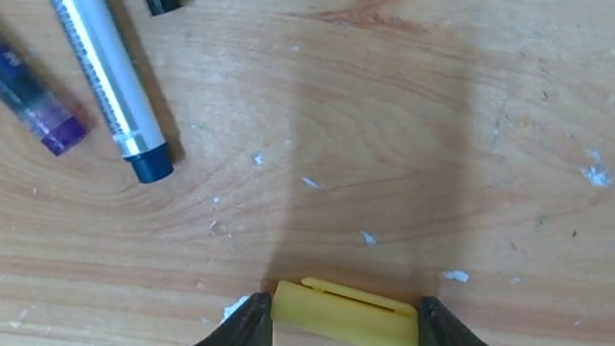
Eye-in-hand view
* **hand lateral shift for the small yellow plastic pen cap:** 0.007 meters right
